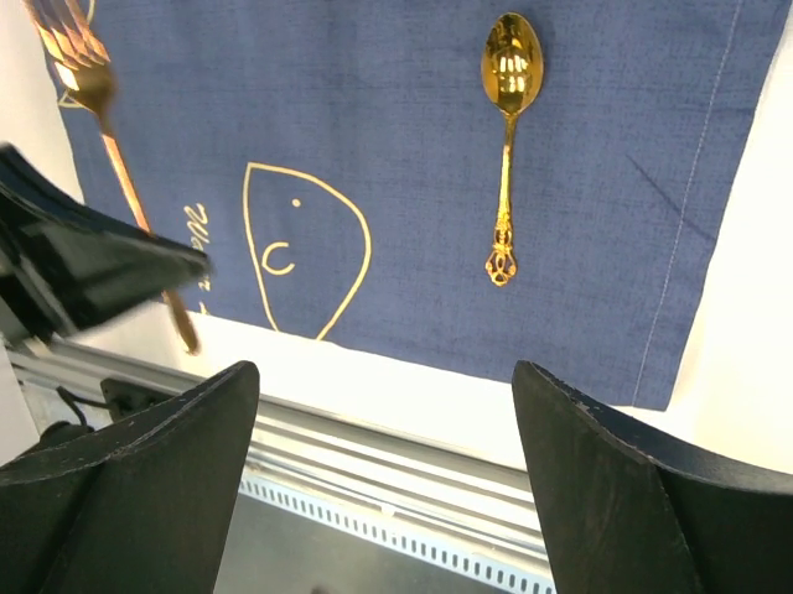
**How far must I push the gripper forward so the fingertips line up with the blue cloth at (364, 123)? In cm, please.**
22.4 centimeters

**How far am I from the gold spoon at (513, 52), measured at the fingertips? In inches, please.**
7.9 inches

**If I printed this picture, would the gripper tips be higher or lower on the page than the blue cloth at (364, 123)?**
lower

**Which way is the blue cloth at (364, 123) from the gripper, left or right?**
left

